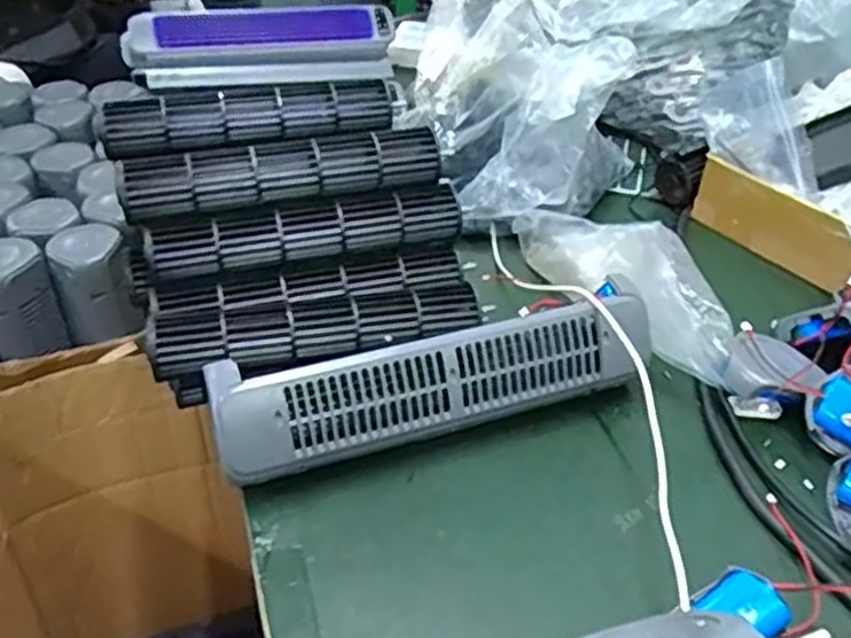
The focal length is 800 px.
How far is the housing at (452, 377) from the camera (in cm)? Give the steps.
Opposite edges: (213, 426), (650, 355)
True span: about 29.8 cm
Span in pixels = sqrt((650 - 213)^2 + (426 - 355)^2) = 443 px
Depth = focal length * true span / span in pixels = 800 * 29.8 / 443 = 53.8 cm
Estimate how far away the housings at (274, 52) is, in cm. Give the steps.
Opposite edges: (120, 50), (393, 38)
True span: about 30.5 cm
Span in pixels = sqrt((393 - 120)^2 + (50 - 38)^2) = 273 px
Depth = focal length * true span / span in pixels = 800 * 30.5 / 273 = 89.4 cm
